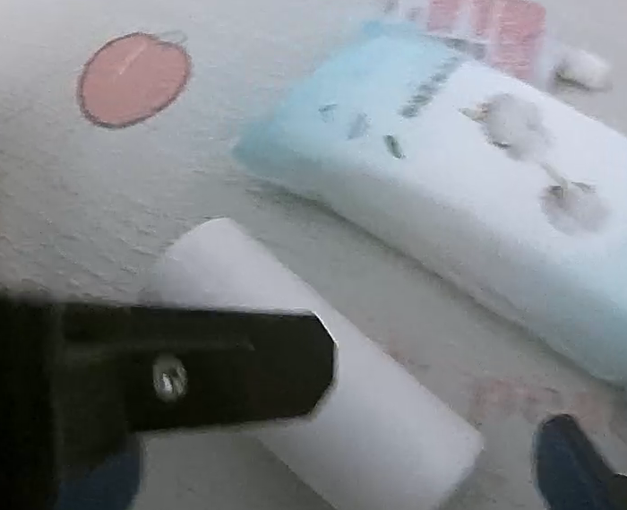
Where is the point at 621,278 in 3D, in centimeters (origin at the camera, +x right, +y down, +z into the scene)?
(10.9, 0.8, 17.4)

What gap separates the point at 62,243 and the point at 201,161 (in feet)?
0.244

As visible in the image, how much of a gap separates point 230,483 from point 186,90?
183mm

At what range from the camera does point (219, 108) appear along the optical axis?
10.02 inches

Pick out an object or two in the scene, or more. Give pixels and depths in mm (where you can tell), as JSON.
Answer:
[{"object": "pack", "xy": [511, 210], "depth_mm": 188}, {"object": "roll", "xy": [368, 425]}, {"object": "tube", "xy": [502, 21], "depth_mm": 267}]

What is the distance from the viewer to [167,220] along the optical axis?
0.234 m

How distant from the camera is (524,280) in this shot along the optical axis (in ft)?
0.607

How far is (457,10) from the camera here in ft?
0.891

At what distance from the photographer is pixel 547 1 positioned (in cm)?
26.8

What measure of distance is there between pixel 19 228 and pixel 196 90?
110 millimetres

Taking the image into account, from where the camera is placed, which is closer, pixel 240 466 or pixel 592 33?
pixel 240 466

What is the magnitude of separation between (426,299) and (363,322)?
2.7 centimetres

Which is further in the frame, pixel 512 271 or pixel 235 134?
pixel 235 134

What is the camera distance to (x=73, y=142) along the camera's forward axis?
25.1 cm

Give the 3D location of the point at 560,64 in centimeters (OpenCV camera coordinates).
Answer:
(12.8, -9.9, 25.3)

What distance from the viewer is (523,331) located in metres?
0.207

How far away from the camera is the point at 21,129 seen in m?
0.254
